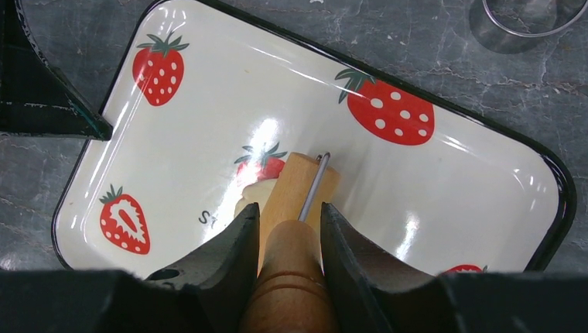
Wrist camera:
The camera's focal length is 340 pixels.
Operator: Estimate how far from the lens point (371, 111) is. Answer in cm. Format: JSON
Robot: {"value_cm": 25.1}
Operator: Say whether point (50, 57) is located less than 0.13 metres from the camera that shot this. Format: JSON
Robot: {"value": false}
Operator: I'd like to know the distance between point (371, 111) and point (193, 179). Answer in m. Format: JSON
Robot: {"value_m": 0.157}
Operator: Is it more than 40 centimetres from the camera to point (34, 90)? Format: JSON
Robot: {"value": false}
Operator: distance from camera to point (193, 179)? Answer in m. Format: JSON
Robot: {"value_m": 0.284}
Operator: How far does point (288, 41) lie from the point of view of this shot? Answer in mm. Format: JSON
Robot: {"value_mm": 263}
